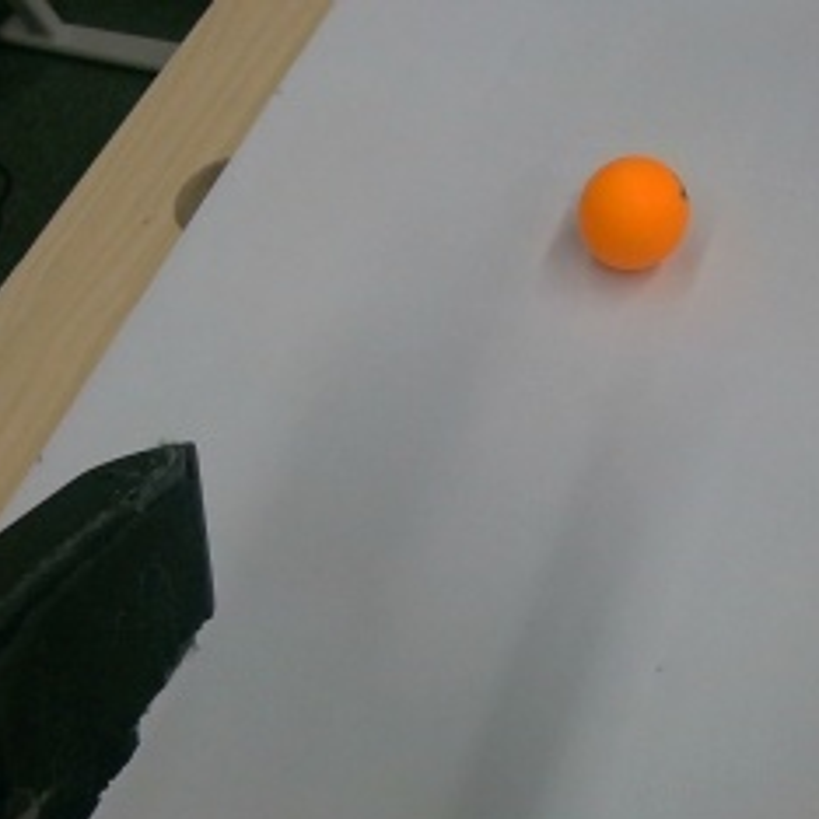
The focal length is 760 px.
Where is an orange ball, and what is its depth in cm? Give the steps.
Position in the image: (631, 204)
Edges: (610, 166), (657, 260)
Size in the image = √((657 − 610)² + (260 − 166)²) = 105 px
Physical size ≈ 3.7 cm
Distance from the camera = focal length × physical size ÷ size in the image = 760 × 3.7 ÷ 105 = 26.8 cm
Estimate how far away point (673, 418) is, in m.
0.269
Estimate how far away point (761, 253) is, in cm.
29.4
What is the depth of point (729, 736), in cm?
22.2
